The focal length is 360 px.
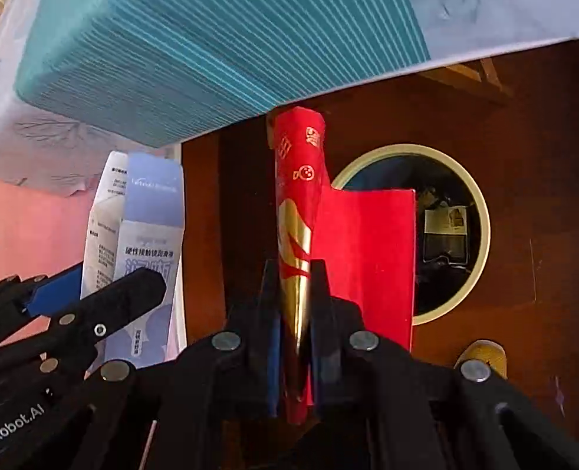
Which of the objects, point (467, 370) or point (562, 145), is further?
point (562, 145)

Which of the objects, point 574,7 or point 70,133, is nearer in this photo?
point 574,7

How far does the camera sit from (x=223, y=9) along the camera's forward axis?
0.479 feet

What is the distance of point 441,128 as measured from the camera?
2.181 ft

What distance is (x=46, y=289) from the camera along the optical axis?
0.520 ft

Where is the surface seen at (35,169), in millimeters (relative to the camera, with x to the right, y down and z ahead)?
(-292, -61, 339)

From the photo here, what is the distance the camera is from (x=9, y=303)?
146 mm

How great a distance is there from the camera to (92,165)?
0.341 meters

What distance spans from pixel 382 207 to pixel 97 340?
0.128m

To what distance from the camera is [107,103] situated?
8.67 inches

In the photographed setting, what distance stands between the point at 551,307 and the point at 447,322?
0.213m

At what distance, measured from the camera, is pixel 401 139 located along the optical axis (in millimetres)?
709

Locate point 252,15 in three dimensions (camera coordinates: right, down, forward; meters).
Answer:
(-0.019, -0.105, 0.152)

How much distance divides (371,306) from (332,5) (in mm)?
139

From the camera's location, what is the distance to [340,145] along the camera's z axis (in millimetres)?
775

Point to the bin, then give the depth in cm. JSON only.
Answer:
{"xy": [480, 225], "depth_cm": 43.0}

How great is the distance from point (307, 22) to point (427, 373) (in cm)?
16.5

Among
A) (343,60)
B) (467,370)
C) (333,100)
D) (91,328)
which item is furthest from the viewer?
(333,100)
